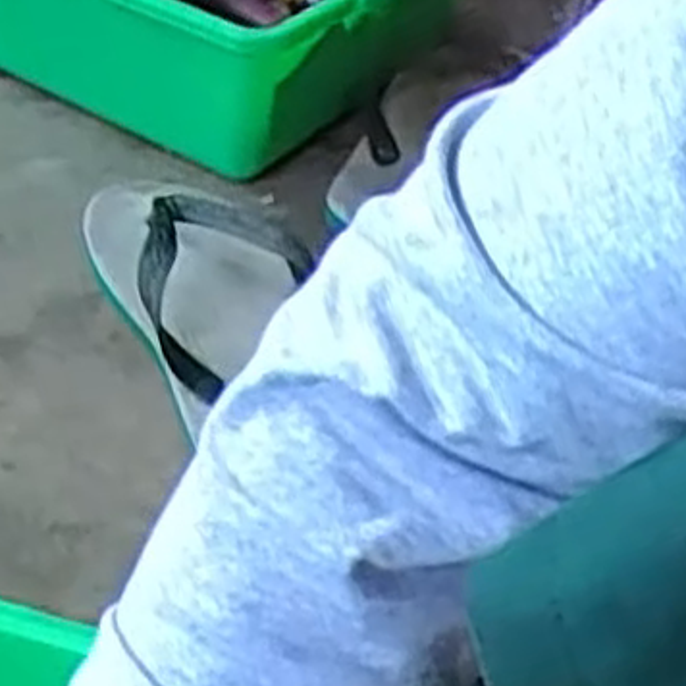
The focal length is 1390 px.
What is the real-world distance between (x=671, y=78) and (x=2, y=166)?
73.0 cm

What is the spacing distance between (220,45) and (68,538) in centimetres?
33.7

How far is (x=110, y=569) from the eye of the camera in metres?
0.67

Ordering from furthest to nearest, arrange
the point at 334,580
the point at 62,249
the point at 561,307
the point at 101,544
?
the point at 62,249 → the point at 101,544 → the point at 334,580 → the point at 561,307

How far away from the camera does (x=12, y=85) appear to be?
988 millimetres

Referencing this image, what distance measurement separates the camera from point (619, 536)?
24.5cm

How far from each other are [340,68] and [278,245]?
182 mm

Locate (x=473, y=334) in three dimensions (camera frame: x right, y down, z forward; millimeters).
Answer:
(25, -2, 265)

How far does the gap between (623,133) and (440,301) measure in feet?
0.16

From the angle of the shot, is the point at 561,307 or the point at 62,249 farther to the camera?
the point at 62,249

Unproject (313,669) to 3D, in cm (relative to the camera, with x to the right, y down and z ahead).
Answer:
(-0.6, 6.8, 28.8)

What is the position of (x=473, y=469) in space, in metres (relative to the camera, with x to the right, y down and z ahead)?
(0.026, 0.026, 0.282)

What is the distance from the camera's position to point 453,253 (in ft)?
0.88

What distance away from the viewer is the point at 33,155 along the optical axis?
0.92 meters

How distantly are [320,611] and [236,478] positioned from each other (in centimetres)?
3.4

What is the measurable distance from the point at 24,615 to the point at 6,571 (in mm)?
208

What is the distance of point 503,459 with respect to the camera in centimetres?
27.8

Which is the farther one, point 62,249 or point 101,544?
point 62,249

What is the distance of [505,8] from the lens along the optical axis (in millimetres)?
1139

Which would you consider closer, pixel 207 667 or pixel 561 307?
pixel 561 307

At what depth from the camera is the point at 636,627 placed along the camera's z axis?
0.813ft

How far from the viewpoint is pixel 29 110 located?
96.1 centimetres

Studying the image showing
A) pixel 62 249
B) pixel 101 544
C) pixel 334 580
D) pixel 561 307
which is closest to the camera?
pixel 561 307
